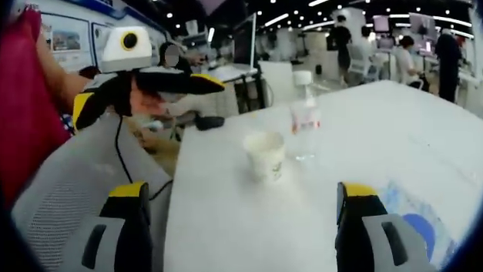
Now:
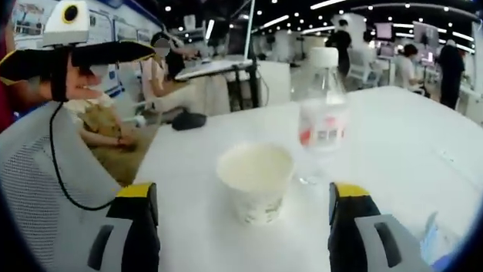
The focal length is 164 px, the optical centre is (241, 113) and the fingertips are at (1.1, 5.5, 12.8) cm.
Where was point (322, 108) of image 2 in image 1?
[303, 110]
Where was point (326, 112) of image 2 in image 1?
[306, 112]
